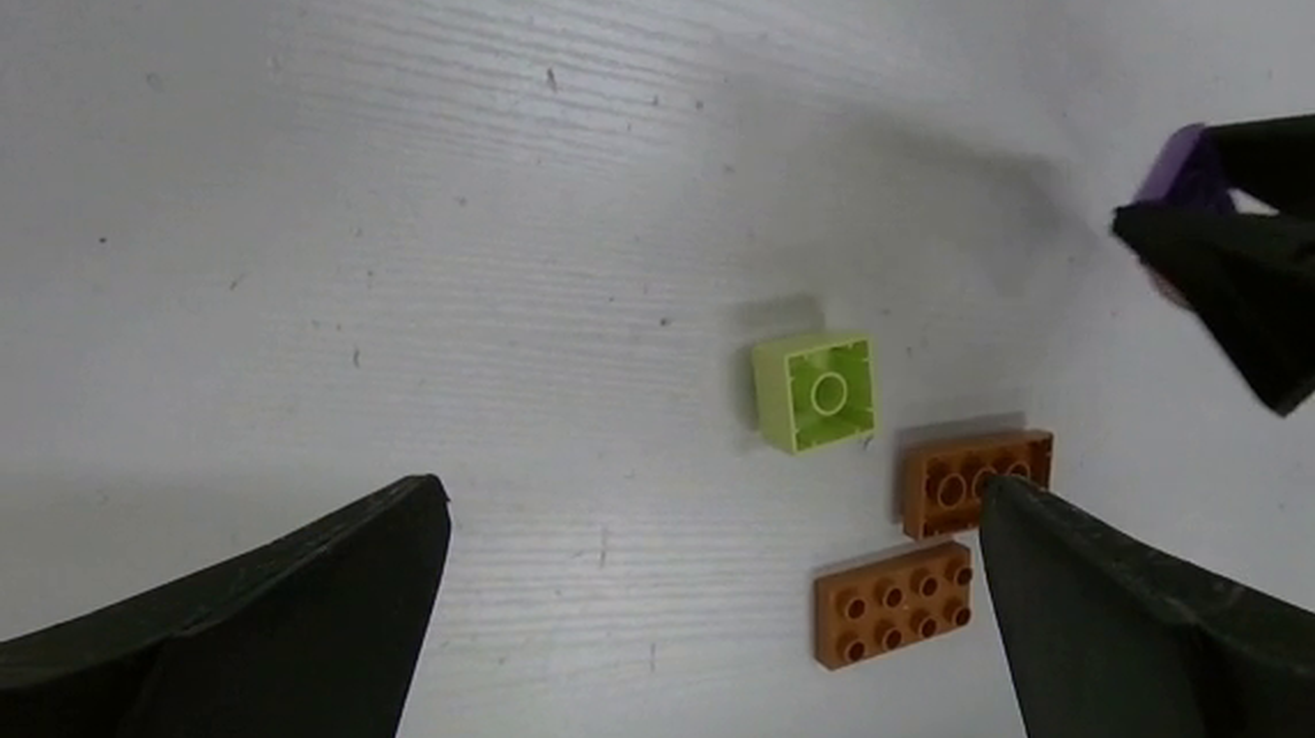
The answer for where the yellow-green lego @ (814, 378) is vertically in the image relative to the orange-brown lego @ (890, 603) is up.
To reach the horizontal middle of the picture, the orange-brown lego @ (890, 603) must slide left.
